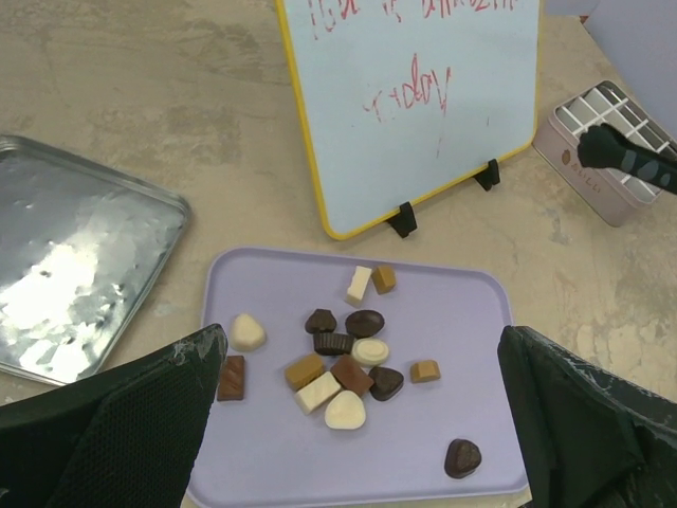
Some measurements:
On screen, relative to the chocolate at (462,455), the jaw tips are higher.
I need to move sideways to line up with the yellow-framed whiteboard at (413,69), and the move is 2.4 cm right.
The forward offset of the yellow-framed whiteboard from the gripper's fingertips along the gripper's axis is 34.7 cm.
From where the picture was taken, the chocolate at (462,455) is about 39.4 cm away.
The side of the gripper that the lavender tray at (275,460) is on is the left.
